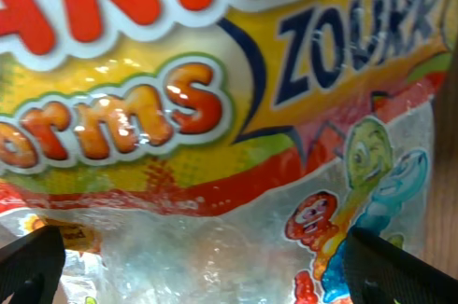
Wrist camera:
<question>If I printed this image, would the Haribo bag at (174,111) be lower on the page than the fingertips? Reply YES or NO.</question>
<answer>NO</answer>
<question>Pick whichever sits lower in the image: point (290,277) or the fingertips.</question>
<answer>point (290,277)</answer>
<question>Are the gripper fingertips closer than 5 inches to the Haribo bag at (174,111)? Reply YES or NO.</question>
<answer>YES</answer>
